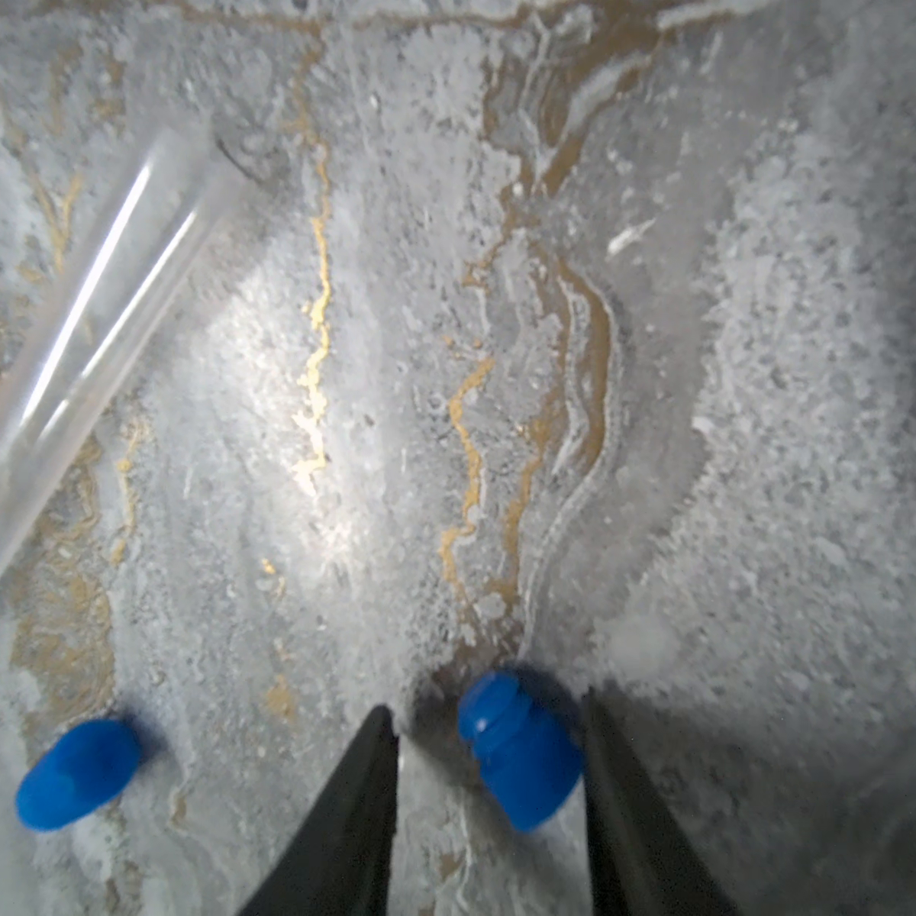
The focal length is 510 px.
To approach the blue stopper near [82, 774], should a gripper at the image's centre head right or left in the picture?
left
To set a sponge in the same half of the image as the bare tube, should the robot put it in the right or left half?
left
